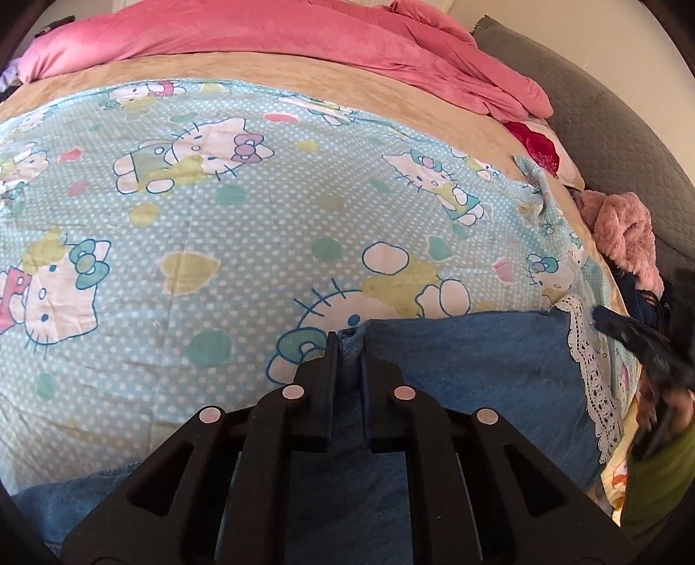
distance from the pale blue cartoon-cat bedsheet @ (217, 226) to point (153, 108) is roughly 7.8 inches
Between point (153, 108) and the pale blue cartoon-cat bedsheet @ (217, 226), the one that comes first in depth is the pale blue cartoon-cat bedsheet @ (217, 226).
Between point (443, 366) and point (329, 223), the object deeper in the scene is point (329, 223).
Depth-wise, of point (291, 105) and the blue denim pants @ (477, 360), the nearer is the blue denim pants @ (477, 360).
The camera depth at point (407, 81) is 21.2 inches.
The distance separating the blue denim pants @ (477, 360) and point (392, 355) is roughly 2.3 inches.
The Euclidean distance from point (156, 240) to point (443, 366) measures 7.2 inches.
Looking through the camera, point (392, 355) is about 5.3 inches away.
